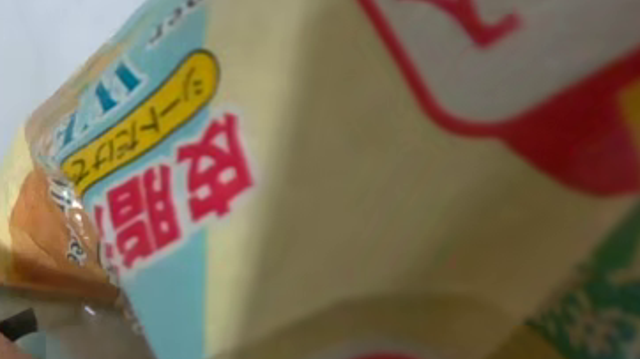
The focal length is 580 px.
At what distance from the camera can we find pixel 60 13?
0.226 m

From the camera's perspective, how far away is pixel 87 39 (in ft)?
0.804

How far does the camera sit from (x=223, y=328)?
0.061 m

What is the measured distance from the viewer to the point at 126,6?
23.1cm
